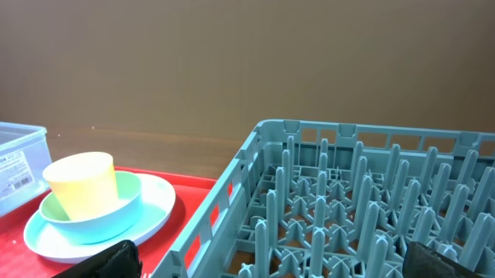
What's the approach distance from the fingertips to the small light blue bowl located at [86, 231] in mm? Reply in plain English.
Only counting the approach direction, the small light blue bowl is forward of the fingertip plane by 178 mm.
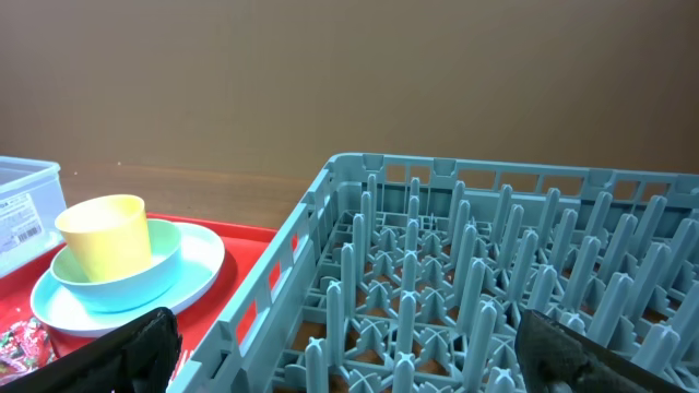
What's the approach distance from the fingertips to the yellow cup in mm? Reply in plain English.
Only counting the approach direction, the yellow cup is forward of the fingertip plane by 231 mm.
